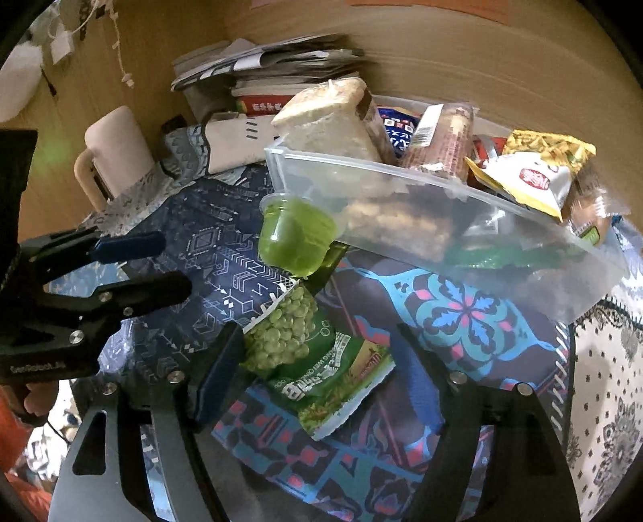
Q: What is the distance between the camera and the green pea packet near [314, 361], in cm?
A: 10.7
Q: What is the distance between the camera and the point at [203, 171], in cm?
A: 27.3
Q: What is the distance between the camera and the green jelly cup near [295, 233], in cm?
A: 14.3
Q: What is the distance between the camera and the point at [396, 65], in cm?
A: 23.1
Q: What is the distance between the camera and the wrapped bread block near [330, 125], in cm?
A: 11.2
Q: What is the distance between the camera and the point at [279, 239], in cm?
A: 14.3
